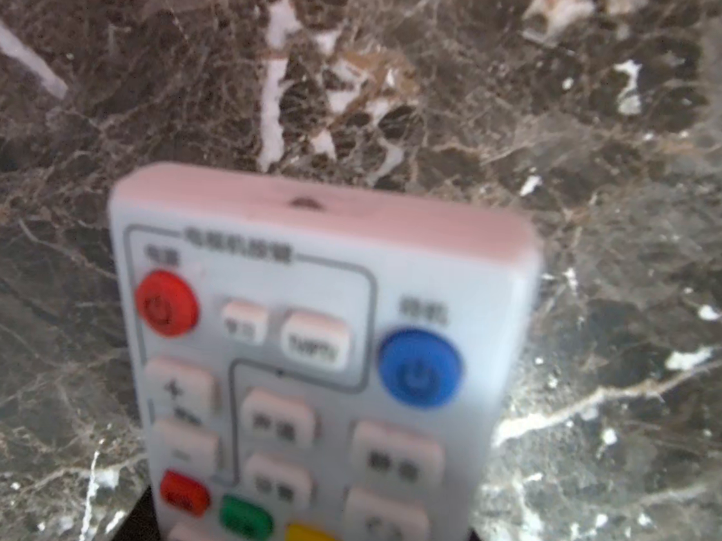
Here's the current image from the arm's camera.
<question>The surface at (527, 403) and the round red button at (167, 303): distance?</question>
<answer>About 11.1 centimetres.</answer>
<question>Check whether the distance from the camera to the surface at (527, 403) is below 7.2 centimetres. Reply YES or NO.</question>
<answer>NO.</answer>
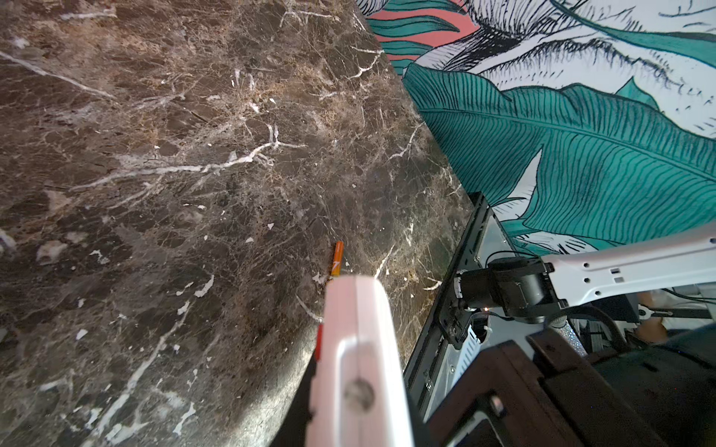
<question>The surface at (204, 209) and the red button at (319, 344): distance?</question>
<answer>About 22.7 centimetres.</answer>
<question>Check whether the distance from the camera to the red button at (319, 344) is below 4 centimetres. Reply YES or NO.</question>
<answer>NO.</answer>
